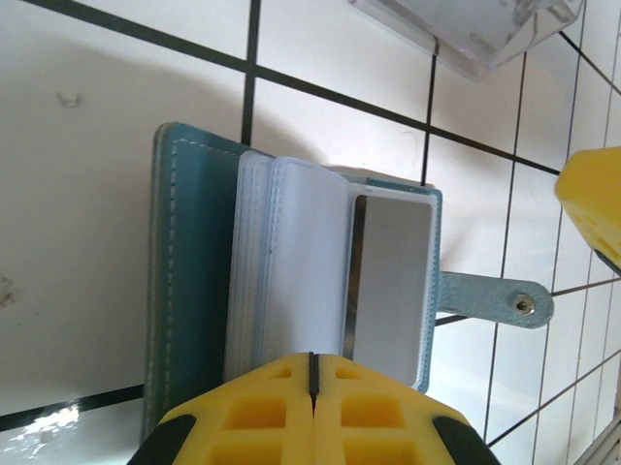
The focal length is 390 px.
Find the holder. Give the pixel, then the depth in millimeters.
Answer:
(189,292), 76 millimeters

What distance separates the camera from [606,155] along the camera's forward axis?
108mm

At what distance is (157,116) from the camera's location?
106 millimetres

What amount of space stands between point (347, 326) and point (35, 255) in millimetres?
101

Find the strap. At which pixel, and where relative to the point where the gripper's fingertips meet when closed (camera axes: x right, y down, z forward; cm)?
[501, 302], offset (8.9, -0.2, 8.5)

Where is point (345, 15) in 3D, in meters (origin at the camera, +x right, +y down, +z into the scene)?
(0.014, -0.084, 0.146)

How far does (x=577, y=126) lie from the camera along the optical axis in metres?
0.32

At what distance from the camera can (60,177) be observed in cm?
9.3

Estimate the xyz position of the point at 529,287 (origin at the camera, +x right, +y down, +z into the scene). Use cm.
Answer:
(9.8, 2.3, 17.0)

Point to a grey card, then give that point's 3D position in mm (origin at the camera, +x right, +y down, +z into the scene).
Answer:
(388, 281), at (33, 19, 158)

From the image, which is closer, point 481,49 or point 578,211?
point 578,211

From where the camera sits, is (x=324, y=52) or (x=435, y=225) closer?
(x=324, y=52)

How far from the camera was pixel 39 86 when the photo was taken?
8.8 cm

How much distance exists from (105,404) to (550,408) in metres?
0.38

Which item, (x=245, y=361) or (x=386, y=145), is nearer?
(x=245, y=361)

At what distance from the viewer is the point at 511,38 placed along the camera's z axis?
18.7 cm

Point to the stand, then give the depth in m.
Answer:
[484, 34], 0.181 m

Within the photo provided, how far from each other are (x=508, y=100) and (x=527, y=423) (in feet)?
0.84

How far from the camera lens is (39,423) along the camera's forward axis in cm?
9.5

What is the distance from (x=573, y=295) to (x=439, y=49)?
297 mm

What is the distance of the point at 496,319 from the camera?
181mm
